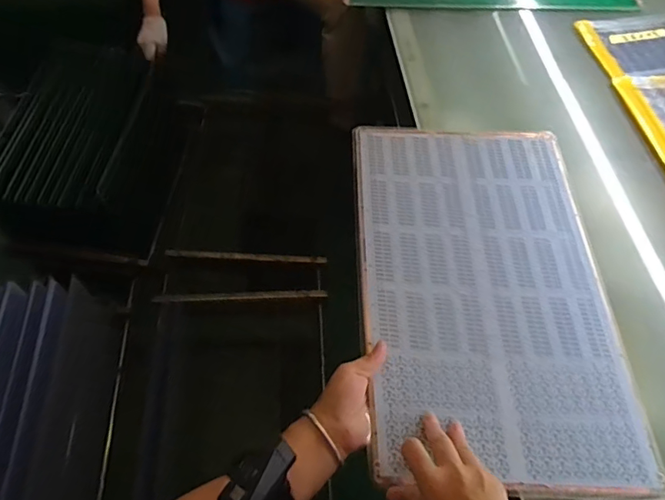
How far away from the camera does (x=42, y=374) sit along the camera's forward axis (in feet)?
2.769

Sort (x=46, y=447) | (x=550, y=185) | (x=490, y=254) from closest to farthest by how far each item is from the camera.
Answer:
1. (x=490, y=254)
2. (x=550, y=185)
3. (x=46, y=447)

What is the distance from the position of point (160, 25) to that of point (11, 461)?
3.359 ft

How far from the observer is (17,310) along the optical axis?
88.5 centimetres

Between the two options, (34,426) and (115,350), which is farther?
(115,350)

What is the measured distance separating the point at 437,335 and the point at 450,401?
0.253ft

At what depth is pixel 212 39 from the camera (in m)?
1.629

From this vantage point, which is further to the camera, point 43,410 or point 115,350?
point 115,350

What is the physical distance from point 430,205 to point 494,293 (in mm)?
150

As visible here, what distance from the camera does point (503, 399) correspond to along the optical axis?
0.557 meters

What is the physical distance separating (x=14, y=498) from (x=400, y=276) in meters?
0.672

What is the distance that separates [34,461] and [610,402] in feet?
2.727

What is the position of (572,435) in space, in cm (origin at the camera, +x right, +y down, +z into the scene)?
(25.5, 19.8, 54.8)

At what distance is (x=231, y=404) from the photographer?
1.037 meters

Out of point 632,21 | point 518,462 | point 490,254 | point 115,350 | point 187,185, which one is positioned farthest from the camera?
point 187,185

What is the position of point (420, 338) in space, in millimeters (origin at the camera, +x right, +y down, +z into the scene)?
(101, 104, 586)

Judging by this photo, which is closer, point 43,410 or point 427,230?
point 427,230

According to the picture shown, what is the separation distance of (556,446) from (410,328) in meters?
0.193

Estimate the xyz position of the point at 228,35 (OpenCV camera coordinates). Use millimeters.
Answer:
(-346, -711, 1643)

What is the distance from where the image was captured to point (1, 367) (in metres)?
0.828

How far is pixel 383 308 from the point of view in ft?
1.960

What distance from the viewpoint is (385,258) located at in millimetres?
641

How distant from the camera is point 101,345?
1.045 metres
